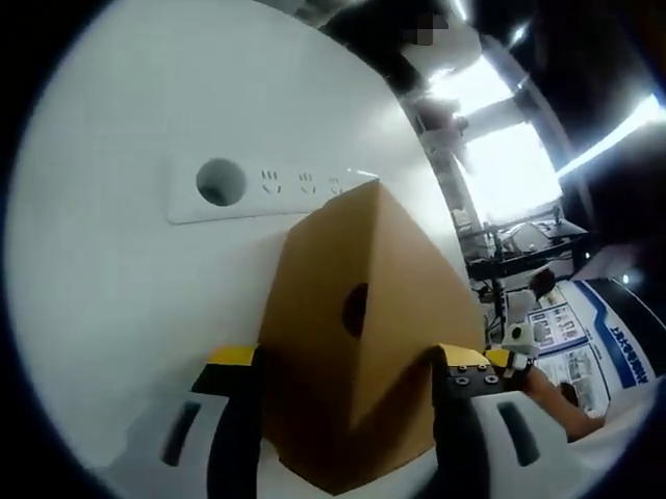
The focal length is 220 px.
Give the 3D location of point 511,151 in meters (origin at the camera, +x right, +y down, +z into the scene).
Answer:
(3.155, -1.915, 2.928)

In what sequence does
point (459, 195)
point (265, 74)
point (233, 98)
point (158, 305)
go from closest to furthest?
point (158, 305)
point (233, 98)
point (265, 74)
point (459, 195)

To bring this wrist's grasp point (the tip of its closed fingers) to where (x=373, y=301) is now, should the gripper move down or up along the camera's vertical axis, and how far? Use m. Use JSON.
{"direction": "up", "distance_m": 0.030}

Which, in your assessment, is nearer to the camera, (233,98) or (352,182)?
(233,98)

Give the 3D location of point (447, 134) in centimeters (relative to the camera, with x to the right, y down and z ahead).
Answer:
(124.4, -141.6, 215.6)

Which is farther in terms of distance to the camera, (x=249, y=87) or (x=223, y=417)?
(x=249, y=87)

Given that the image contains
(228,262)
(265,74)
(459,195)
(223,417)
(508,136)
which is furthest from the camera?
(508,136)

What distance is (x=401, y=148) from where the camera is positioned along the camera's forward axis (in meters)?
0.489

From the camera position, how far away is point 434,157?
2.164m

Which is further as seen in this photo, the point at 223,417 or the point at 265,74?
the point at 265,74

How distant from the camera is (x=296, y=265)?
143mm

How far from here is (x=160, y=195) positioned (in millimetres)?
108

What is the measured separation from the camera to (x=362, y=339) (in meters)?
0.078

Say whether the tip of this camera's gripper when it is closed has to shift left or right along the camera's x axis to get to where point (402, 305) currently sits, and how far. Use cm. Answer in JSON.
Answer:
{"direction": "right", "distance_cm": 3.1}

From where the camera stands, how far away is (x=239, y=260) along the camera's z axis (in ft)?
0.479

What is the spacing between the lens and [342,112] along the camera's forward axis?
322 mm

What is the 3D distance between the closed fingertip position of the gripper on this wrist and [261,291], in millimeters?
68

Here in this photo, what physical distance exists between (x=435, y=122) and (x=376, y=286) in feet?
9.576

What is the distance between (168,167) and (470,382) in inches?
8.60

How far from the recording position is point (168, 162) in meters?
0.113

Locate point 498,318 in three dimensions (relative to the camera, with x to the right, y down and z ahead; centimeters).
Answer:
(52.8, 22.5, 59.3)

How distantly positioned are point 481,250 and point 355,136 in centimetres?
163.4

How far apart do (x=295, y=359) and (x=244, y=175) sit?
14.7cm

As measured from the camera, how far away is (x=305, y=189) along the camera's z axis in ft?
0.697

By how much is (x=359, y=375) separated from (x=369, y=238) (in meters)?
0.058

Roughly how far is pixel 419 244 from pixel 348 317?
0.072 m

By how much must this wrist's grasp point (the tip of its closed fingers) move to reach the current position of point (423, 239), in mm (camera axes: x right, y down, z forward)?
(54, -59, 14)
